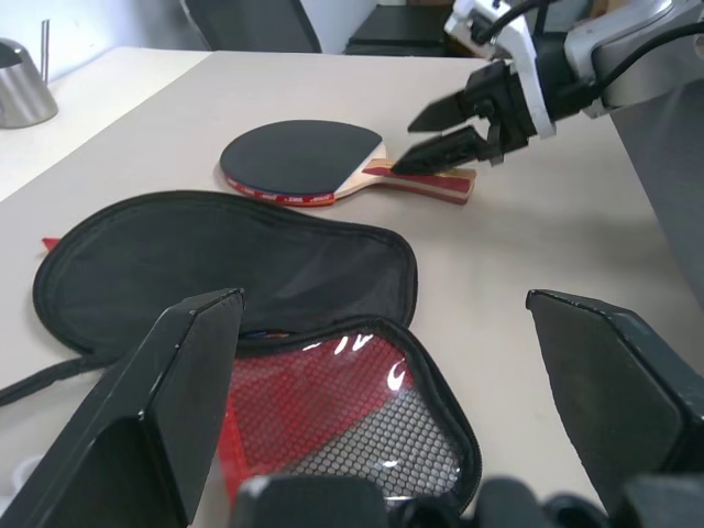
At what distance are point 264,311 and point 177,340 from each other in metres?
0.210

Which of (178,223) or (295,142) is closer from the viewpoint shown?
(178,223)

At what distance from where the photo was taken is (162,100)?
1.878 ft

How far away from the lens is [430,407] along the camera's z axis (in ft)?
0.714

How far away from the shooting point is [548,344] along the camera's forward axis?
0.094 m

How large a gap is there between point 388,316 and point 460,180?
15.9cm

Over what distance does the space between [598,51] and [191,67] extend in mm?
592

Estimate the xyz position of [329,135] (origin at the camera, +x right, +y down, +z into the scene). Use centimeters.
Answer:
(-2.3, -14.0, 45.7)

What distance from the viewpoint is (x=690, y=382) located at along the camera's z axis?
6.1cm

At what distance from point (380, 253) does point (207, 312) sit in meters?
0.244

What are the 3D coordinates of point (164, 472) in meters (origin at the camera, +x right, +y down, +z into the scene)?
(-0.027, 0.030, 0.063)

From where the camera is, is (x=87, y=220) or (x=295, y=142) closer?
(x=87, y=220)

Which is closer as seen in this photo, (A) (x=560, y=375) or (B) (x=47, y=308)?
(A) (x=560, y=375)

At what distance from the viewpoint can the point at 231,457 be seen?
20.1cm

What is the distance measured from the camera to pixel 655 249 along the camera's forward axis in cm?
32.3

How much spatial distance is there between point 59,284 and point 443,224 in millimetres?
286

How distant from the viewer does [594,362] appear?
0.076 meters

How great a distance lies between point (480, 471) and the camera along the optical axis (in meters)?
0.196

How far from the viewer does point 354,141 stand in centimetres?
44.3

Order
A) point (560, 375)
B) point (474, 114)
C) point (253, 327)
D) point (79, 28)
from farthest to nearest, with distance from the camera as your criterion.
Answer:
point (79, 28), point (474, 114), point (253, 327), point (560, 375)

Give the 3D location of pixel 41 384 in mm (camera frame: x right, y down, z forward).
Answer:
(-176, 66, 242)

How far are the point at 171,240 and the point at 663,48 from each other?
1.146ft

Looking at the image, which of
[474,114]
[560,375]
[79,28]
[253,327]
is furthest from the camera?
[79,28]
